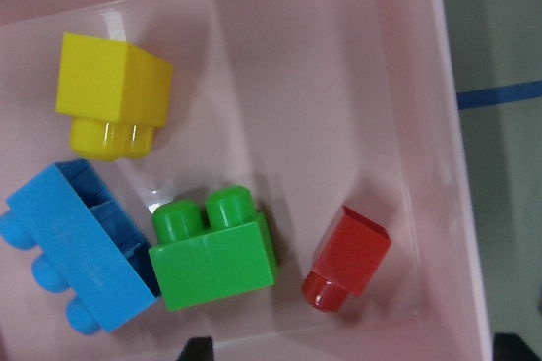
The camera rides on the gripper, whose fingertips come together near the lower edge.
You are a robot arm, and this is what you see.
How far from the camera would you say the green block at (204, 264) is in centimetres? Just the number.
25.9

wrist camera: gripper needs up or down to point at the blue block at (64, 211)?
up

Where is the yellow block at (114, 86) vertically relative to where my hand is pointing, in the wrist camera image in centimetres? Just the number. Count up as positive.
9.6

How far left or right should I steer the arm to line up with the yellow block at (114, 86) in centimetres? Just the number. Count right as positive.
-11.0

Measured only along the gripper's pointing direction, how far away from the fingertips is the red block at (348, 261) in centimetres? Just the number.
10.4

